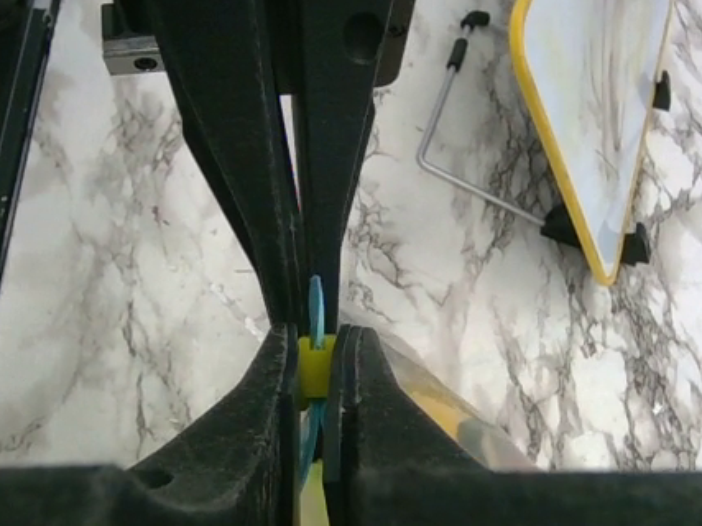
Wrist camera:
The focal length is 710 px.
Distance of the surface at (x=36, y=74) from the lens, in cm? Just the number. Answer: 42.3
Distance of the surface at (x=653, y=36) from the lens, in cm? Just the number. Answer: 52.9
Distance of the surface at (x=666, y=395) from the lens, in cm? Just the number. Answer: 46.3
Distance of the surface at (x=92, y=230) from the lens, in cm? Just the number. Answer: 39.7
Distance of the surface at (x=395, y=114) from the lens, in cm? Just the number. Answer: 49.0
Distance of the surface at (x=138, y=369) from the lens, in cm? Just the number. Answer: 37.6
